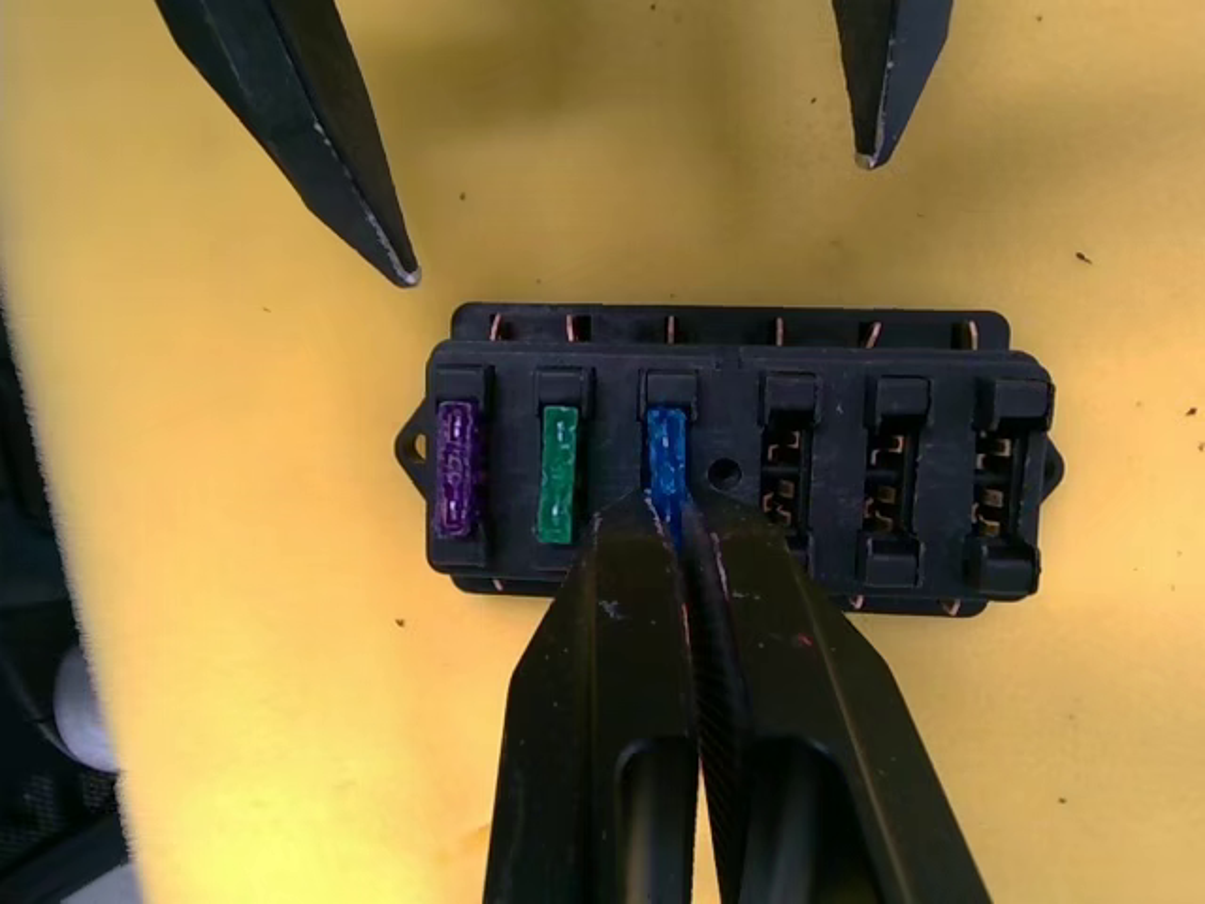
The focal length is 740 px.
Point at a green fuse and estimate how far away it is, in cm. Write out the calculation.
Position in the image: (560, 475)
Edge pixels: (554, 545), (562, 406)
Apparent span = √((562 - 554)² + (545 - 406)²) = 139 px
True span ≈ 2.1 cm
Depth = focal length × true span / apparent span = 740 × 2.1 / 139 = 11.2 cm
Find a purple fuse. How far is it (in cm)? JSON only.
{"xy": [460, 468], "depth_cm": 11.1}
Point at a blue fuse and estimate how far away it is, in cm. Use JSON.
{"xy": [665, 456], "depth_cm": 10.3}
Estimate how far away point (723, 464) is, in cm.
10.8
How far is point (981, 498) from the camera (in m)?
0.110
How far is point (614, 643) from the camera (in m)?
0.064
